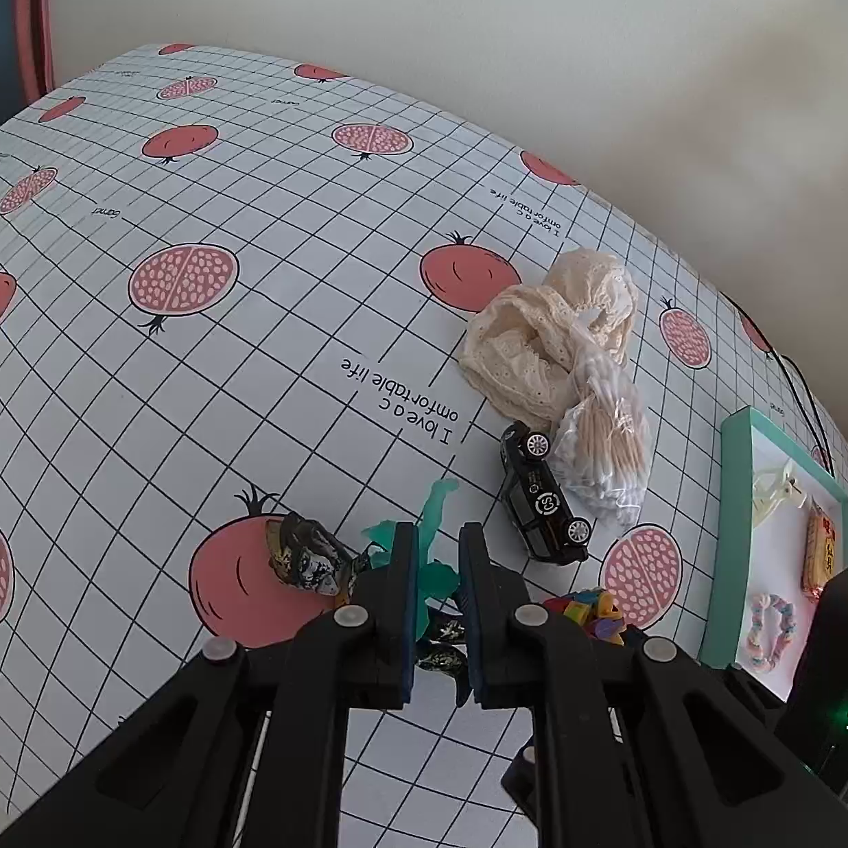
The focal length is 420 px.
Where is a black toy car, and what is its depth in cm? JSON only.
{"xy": [555, 536], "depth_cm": 17.7}
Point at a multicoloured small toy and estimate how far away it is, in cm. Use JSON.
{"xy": [597, 610], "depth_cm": 16.6}
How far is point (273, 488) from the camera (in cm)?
18.0
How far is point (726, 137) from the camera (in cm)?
28.1
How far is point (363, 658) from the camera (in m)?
0.07
